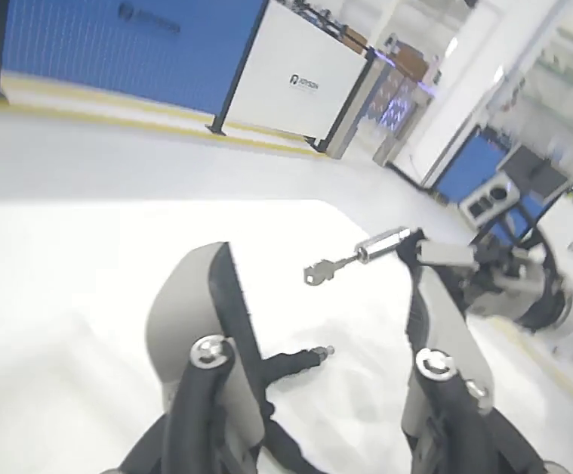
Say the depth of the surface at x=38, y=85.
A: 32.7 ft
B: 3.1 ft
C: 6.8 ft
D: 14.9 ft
C: 6.8 ft

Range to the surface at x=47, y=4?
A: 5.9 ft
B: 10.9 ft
A: 5.9 ft

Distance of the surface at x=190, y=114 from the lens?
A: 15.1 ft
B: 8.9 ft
B: 8.9 ft

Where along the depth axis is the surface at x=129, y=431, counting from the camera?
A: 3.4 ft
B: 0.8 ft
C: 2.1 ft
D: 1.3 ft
B: 0.8 ft

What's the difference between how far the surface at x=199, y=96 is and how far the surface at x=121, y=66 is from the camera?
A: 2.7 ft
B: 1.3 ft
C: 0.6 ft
B: 1.3 ft

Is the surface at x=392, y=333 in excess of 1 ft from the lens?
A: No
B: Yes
B: Yes

